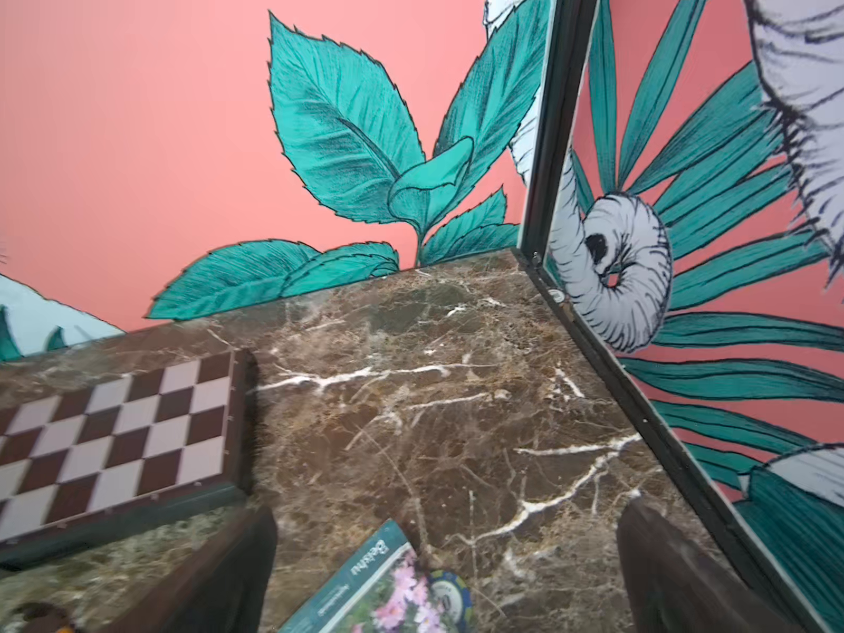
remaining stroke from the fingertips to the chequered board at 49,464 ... 6.0 inches.
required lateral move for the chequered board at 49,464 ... Left.
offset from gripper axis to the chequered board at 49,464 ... 13.1 inches to the left and 5.6 inches down.
